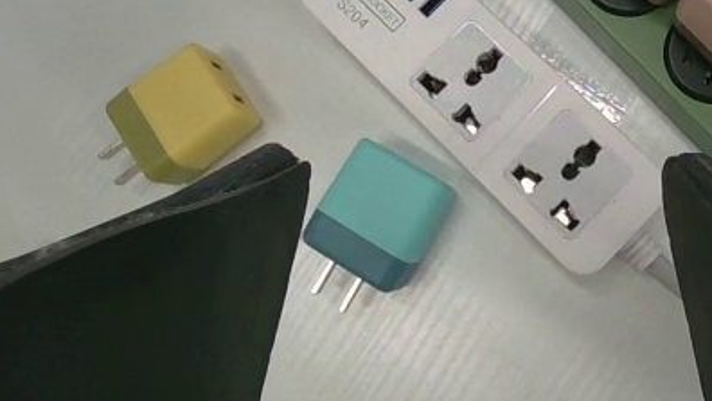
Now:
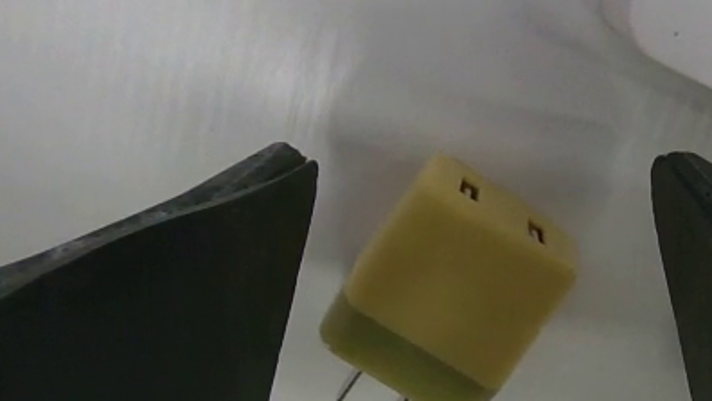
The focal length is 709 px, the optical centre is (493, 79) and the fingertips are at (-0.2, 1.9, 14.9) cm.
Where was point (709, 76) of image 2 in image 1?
[326, 21]
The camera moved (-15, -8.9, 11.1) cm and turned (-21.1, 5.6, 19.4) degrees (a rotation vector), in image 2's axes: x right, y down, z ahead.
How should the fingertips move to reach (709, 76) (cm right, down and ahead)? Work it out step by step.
In image 1: (326, 21)
Lens distortion: small
Without the rotation = (326, 21) rotated by (21.1, -5.6, -19.4) degrees = (174, -182)
Shift in x = 174 − 709 = -535 px
Pixels from centre = 174 − 493 = -319 px
Depth = (focal length × move right − pixels from centre × move ahead) / shift = (709 × (-15) − (-319) × 11.1) / (-535) = (-10635 − (-3540.9)) / (-535) = -7094.1 / (-535) = 13.3 cm
Right of the camera = (x − centre x) × depth / focal length = (709 − 493) × 13.3 / 709 = 4.1 cm
Down from the camera = (y − centre y) × depth / focal length = (76 − 79) × 13.3 / 709 = -0.1 cm
Offset = (right, down, depth) − fingertips = (4.1, -0.1, 13.3) − (-0.2, 1.9, 14.9) = (4.3, -2.0, -1.6) cm
Between the fingers? no
